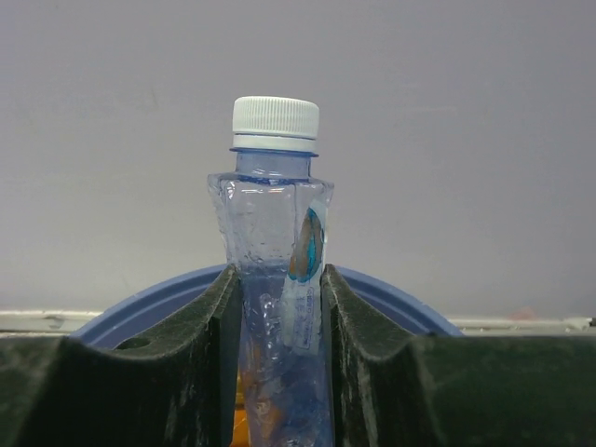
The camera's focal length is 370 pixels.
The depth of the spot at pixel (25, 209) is 45.2cm.
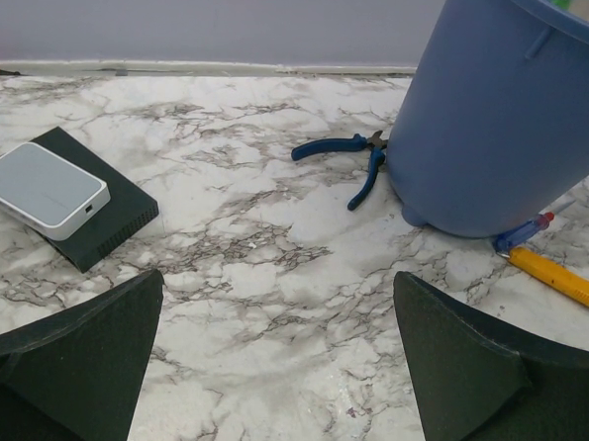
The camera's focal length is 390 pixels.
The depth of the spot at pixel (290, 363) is 36.3cm.
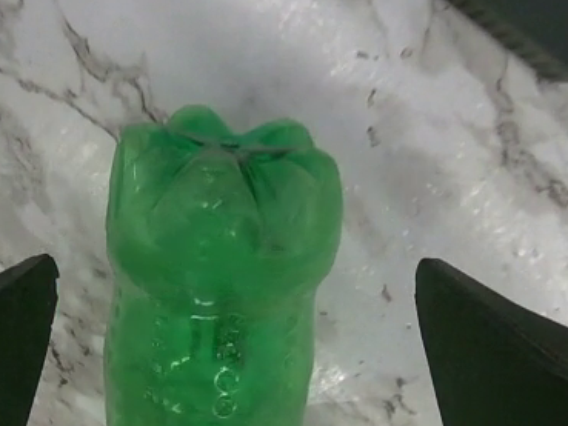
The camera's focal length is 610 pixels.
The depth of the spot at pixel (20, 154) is 19.5cm.
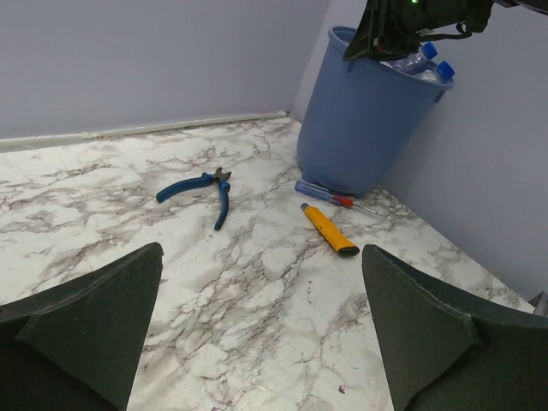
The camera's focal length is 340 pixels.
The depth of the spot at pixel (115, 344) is 10.5cm.
